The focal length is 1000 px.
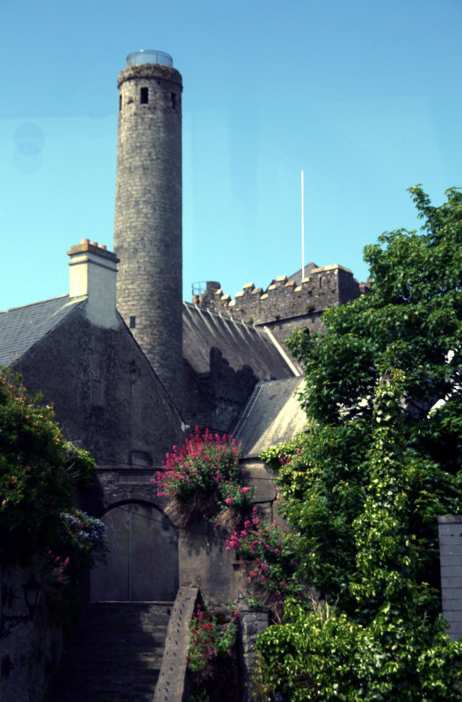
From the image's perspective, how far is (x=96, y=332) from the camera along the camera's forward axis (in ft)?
101

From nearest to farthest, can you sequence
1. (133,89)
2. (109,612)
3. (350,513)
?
(350,513)
(109,612)
(133,89)

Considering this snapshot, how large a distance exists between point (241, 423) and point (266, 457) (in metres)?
11.6

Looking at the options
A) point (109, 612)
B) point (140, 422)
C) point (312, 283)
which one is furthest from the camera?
point (312, 283)

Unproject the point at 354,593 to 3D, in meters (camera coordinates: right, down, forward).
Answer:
(2.23, 4.39, 18.06)

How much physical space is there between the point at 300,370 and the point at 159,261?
13.6 m

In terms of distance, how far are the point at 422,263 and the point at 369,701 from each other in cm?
985

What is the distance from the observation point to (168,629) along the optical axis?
22703mm

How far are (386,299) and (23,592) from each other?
34.1 feet

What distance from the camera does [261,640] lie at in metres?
19.2

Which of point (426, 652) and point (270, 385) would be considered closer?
point (426, 652)

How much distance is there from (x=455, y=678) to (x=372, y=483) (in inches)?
143

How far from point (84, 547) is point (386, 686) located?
10031 mm

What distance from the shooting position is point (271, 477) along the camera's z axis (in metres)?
27.1

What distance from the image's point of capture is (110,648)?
23344mm

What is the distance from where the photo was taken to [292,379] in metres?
38.0

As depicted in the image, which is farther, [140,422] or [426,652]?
[140,422]

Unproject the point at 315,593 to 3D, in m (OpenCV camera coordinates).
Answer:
(2.12, 6.08, 24.98)

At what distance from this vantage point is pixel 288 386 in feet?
125

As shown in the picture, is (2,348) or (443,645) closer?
(443,645)

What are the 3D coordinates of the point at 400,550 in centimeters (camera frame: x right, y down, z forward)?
(300, 353, 1764)

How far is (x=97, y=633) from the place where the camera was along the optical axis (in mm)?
24031

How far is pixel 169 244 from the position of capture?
1484 inches
